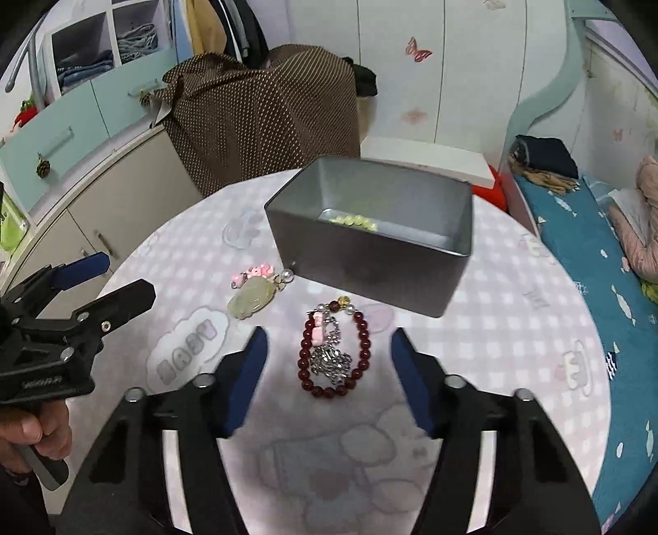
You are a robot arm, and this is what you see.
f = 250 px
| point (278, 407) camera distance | 0.15 m |
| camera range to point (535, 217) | 0.68 m |
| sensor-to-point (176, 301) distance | 0.21 m |
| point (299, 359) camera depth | 0.17 m |
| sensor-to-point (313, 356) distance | 0.17 m |
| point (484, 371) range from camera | 0.14 m |
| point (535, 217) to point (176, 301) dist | 1.03 m |
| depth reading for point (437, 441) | 0.12 m |
